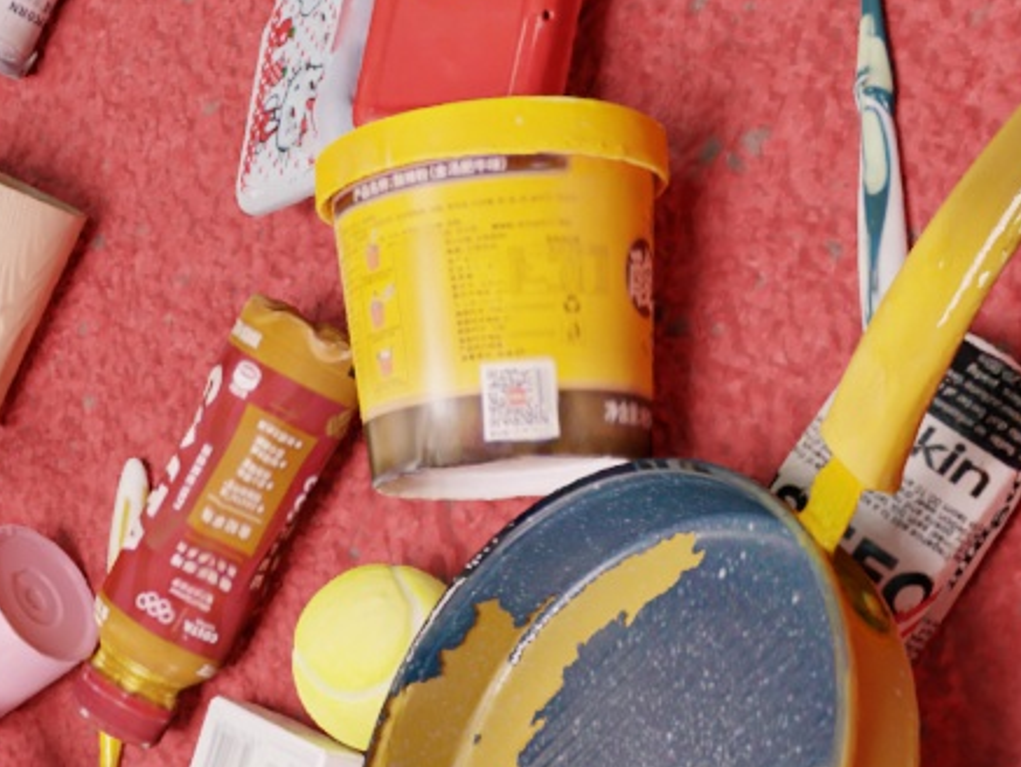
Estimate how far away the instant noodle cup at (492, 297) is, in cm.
71.7
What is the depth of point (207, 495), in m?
0.787
